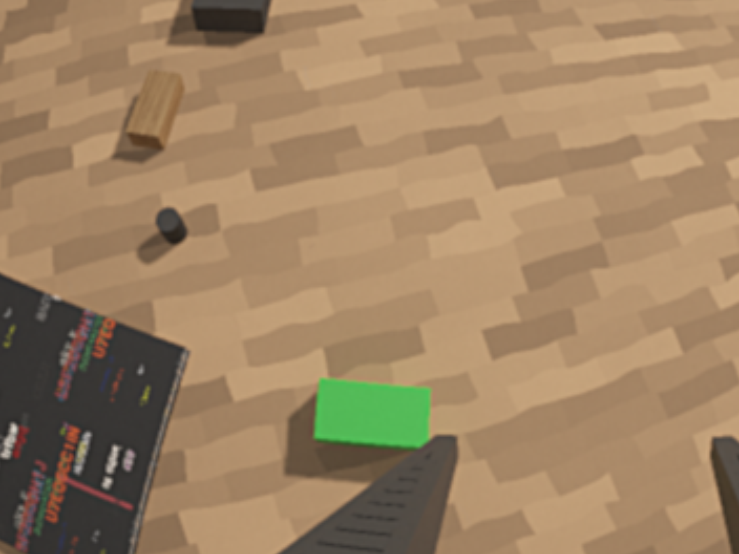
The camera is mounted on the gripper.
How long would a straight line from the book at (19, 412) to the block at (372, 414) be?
8.9 in.

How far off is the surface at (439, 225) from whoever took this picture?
17.4 in.

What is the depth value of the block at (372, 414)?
14.7 in.

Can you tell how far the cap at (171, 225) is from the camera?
16.3 in.

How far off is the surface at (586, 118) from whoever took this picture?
18.6 in.

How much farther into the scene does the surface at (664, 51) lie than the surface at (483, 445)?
4.0 in.

